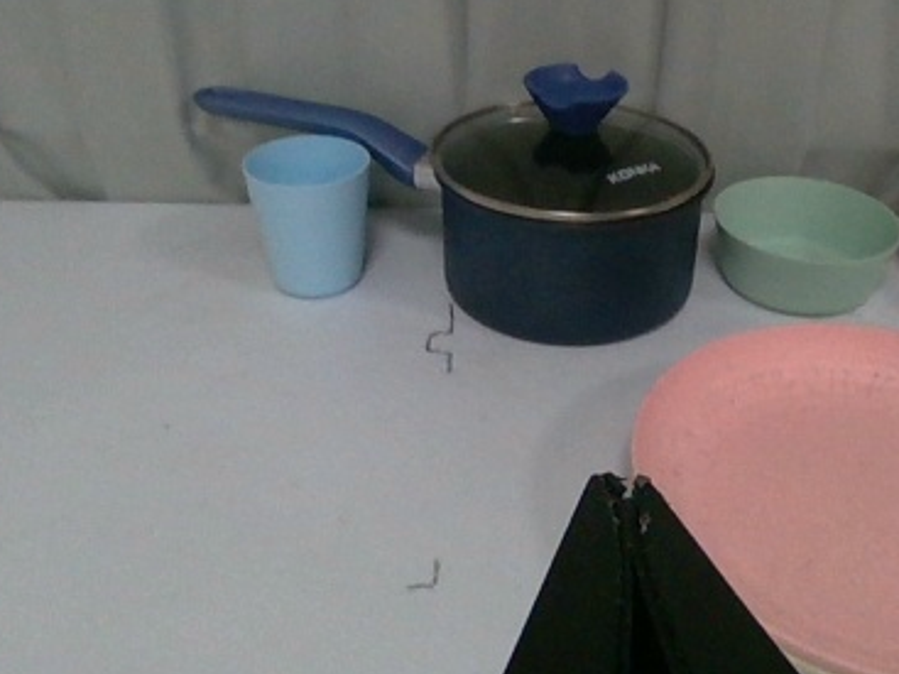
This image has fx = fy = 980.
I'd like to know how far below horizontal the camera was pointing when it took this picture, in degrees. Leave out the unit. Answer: 34
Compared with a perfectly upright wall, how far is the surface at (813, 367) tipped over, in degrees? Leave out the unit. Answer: 49
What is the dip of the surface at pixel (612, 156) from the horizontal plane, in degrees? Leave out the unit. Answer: 5
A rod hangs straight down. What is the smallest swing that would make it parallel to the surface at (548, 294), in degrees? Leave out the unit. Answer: 6
